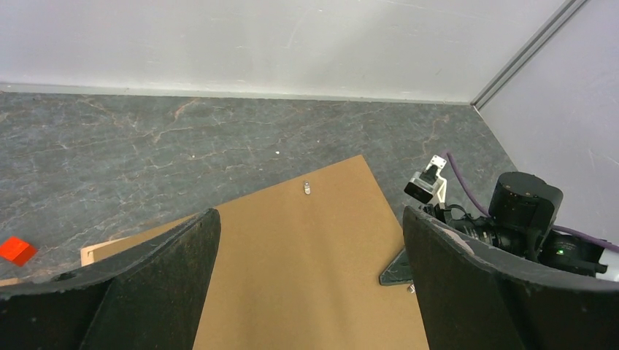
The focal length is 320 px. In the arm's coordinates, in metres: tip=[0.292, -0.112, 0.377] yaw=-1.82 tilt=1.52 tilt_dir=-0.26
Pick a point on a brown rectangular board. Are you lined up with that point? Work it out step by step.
Brown rectangular board: pixel (297, 297)
Going straight down, the gripper lands at: (240, 342)
Offset right in the picture ≈ 0.061 m
Offset up in the picture ≈ 0.044 m
Picture right, in the arm's axes = (cos(yaw), sin(yaw)) = (cos(-1.82), sin(-1.82)) = (-0.247, -0.969)
Picture up, in the arm's axes = (-sin(yaw), cos(yaw)) = (0.969, -0.247)
Move = offset right × picture right + offset up × picture up = 0.061 × (-0.247, -0.969) + 0.044 × (0.969, -0.247) = (0.028, -0.070) m
New position = tip + move = (0.292, -0.112) + (0.028, -0.070) = (0.320, -0.182) m
Distance to move = √(0.028² + (-0.070)²) = 0.075 m
Lined up (within 0.02 m)? 0.075 ≥ 0.02, so no
